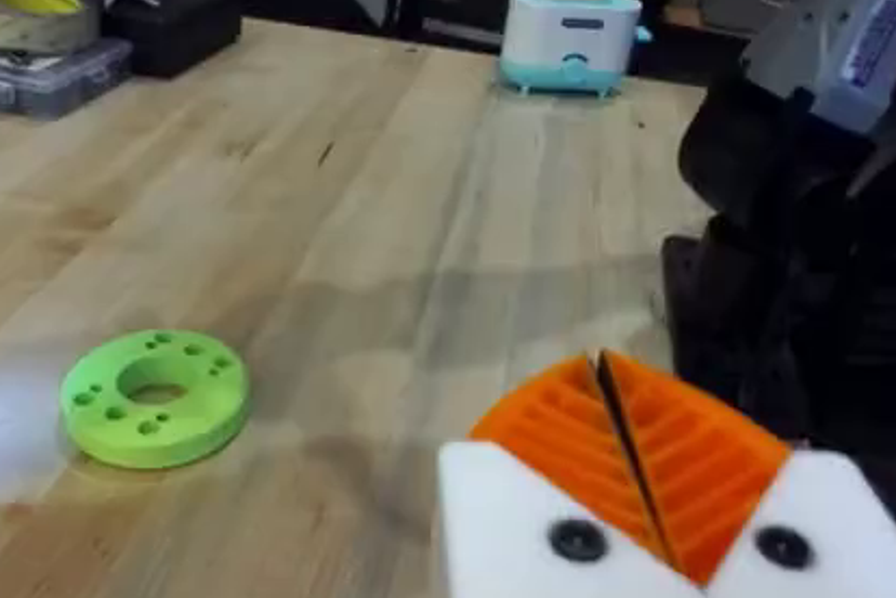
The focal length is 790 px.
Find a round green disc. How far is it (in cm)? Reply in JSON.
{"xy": [156, 391], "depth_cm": 40.6}
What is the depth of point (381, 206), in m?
0.59
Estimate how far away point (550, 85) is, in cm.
81.3
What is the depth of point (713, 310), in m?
0.47
